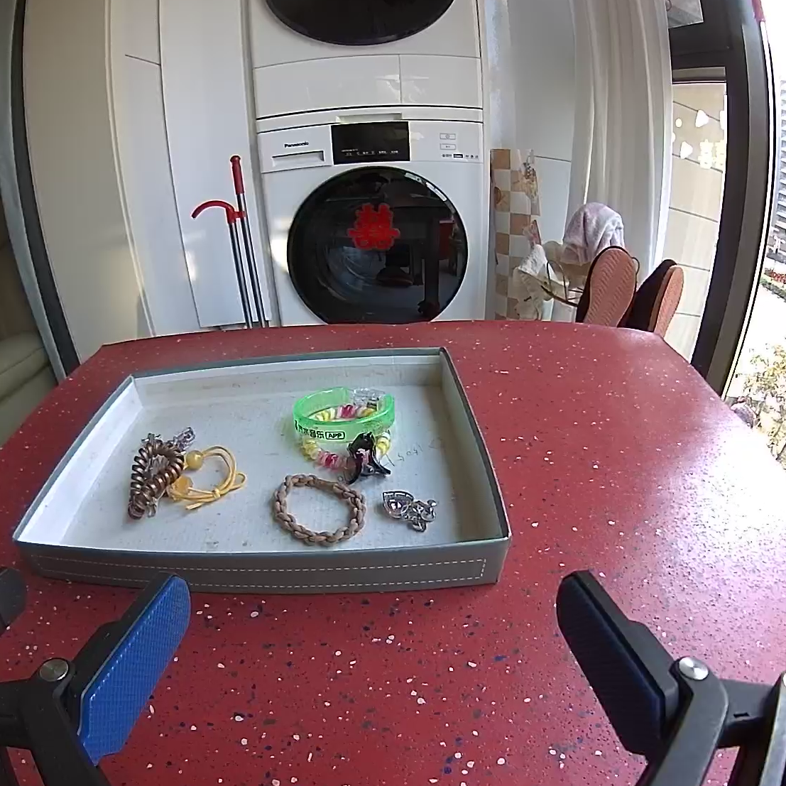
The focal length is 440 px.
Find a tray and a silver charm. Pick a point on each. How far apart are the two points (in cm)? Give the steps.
Tray: at (77, 532), depth ≈ 25.1 cm
Silver charm: at (401, 506), depth ≈ 25.2 cm
Difference across the image ≈ 22.3 cm
Depth difference = 25.2 − 25.1 = 0.1 cm
Straight-line distance = √(difference across the image² + depth difference²) = √(22.3² + 0.1²) = 22.3 cm
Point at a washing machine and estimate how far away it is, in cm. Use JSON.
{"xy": [373, 208], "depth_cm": 101.0}
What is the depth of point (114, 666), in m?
0.067
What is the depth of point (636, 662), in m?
0.067
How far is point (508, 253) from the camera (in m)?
1.144
